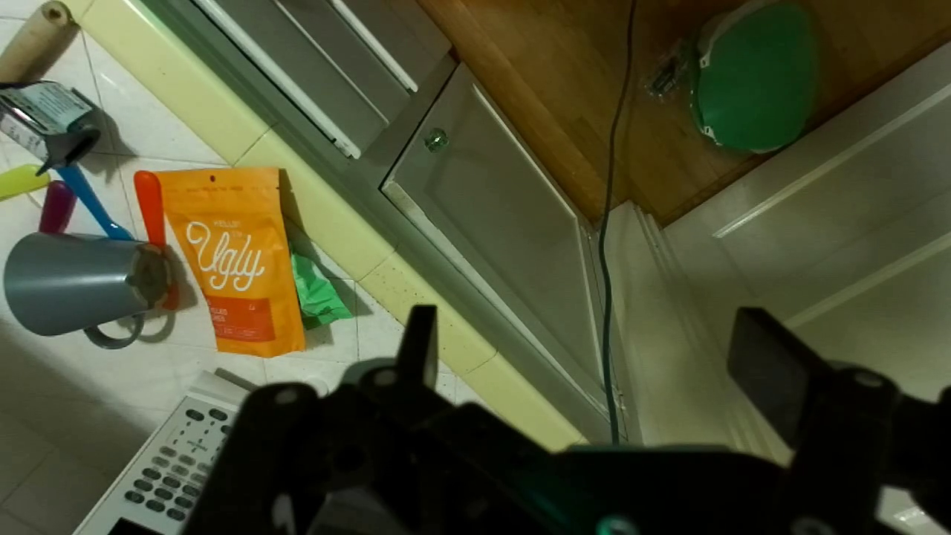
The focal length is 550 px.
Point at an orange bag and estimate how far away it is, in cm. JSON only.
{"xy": [236, 261], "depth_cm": 50.0}
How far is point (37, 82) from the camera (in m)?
0.435
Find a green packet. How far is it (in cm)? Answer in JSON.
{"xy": [318, 293], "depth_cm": 50.6}
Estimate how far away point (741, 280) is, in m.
1.097
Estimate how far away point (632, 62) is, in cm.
123.9
